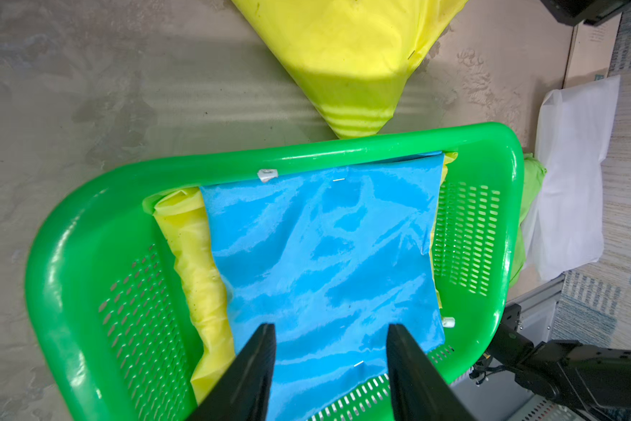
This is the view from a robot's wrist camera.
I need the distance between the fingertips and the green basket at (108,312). 131 mm
